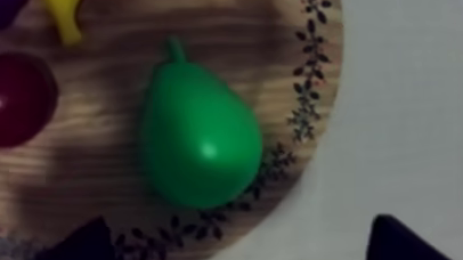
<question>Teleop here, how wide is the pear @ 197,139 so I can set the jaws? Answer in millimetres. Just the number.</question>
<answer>67</answer>
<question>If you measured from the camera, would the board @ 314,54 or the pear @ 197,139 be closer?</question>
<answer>pear</answer>
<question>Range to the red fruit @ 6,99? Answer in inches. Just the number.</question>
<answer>6.9</answer>
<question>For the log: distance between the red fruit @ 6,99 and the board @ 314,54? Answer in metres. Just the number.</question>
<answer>0.177</answer>
